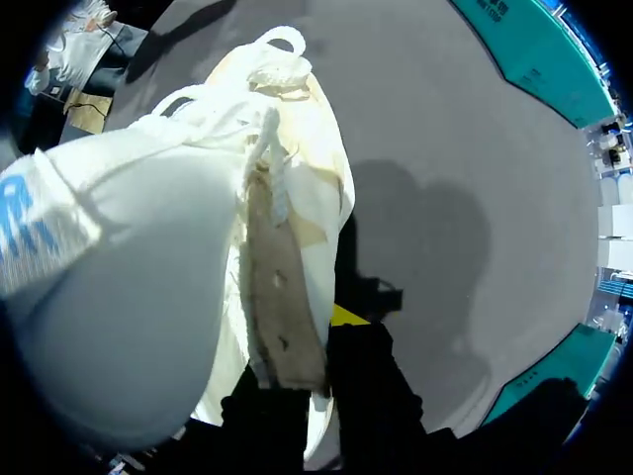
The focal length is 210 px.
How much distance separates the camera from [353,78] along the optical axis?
0.491 ft

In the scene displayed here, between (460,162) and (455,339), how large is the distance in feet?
0.520

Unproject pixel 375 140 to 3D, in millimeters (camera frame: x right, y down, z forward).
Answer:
(42, -68, 149)

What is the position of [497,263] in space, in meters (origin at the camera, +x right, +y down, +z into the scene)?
(0.162, 0.033, 0.141)

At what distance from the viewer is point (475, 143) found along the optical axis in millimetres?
143

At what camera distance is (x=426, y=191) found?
0.146 meters

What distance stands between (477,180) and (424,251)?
8.3 centimetres

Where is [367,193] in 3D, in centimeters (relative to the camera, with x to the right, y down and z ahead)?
(3.4, -2.5, 14.9)

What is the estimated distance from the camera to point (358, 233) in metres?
0.150

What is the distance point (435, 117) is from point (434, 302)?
15.8 cm

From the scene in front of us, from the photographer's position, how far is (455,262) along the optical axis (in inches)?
5.69

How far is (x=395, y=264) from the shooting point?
0.148m

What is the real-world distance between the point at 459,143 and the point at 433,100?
0.047 m

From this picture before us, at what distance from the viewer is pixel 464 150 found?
144 millimetres

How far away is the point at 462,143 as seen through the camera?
0.472 ft

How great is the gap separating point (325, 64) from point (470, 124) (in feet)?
0.481

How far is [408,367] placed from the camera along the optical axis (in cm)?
14.6

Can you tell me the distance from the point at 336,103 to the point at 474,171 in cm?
13.2
